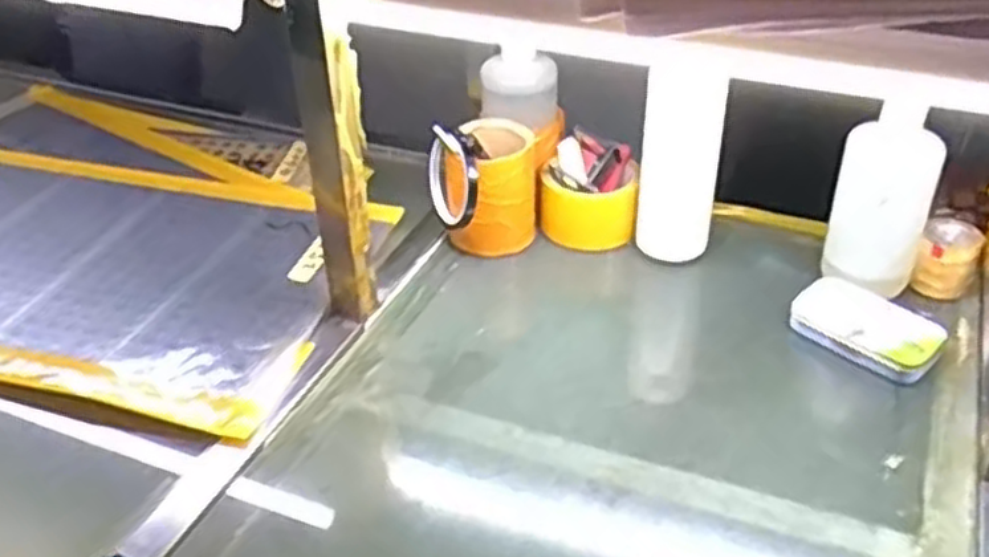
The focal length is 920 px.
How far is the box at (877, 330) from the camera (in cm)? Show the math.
Edges: (795, 296), (935, 362)
Real size ≈ 12.5 cm
Size in pixels = √((935 − 795)² + (362 − 296)²) = 155 px
Distance = focal length × real size ÷ size in pixels = 920 × 12.5 ÷ 155 = 74.2 cm
